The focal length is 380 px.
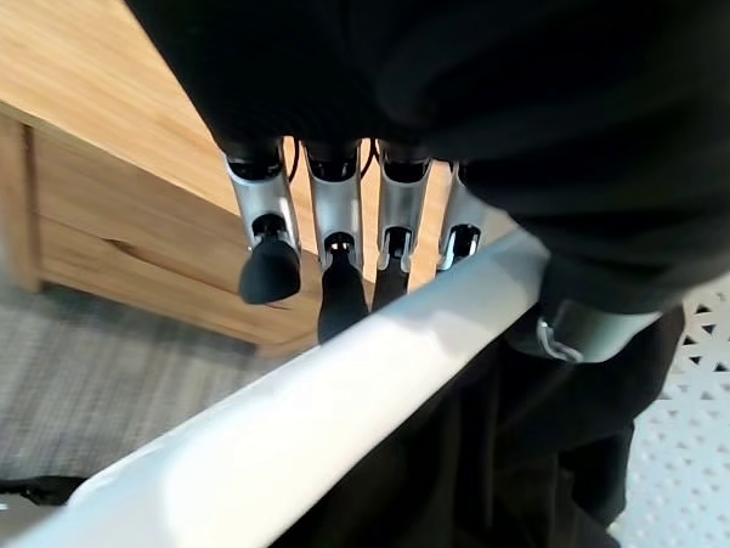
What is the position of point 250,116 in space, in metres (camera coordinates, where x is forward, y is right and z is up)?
(0.080, -0.023, 0.032)

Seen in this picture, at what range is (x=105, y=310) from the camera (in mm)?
668

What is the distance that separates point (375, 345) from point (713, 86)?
0.223 ft

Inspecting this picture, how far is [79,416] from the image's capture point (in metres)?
0.603

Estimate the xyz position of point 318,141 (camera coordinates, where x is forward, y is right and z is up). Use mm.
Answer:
(86, -10, 29)

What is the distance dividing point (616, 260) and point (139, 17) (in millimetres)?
92

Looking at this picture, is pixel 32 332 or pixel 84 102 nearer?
pixel 84 102

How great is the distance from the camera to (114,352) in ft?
2.162

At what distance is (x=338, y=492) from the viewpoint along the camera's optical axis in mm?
86

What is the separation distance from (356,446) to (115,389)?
724 millimetres

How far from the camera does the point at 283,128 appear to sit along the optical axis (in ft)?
0.271

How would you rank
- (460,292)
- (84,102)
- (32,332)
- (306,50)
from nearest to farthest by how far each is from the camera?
1. (306,50)
2. (460,292)
3. (84,102)
4. (32,332)

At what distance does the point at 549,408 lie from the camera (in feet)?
0.420

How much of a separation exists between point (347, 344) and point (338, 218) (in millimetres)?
65

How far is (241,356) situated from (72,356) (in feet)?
0.906

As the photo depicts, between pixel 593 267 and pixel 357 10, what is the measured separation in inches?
2.45

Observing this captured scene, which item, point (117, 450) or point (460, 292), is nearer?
point (460, 292)

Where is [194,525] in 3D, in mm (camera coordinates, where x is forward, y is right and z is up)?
(63, -29, -43)

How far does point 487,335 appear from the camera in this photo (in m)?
0.092

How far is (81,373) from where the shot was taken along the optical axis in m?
0.622

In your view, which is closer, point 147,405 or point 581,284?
point 581,284

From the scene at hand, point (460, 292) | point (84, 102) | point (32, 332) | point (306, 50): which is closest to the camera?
point (306, 50)

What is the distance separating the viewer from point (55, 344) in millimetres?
611
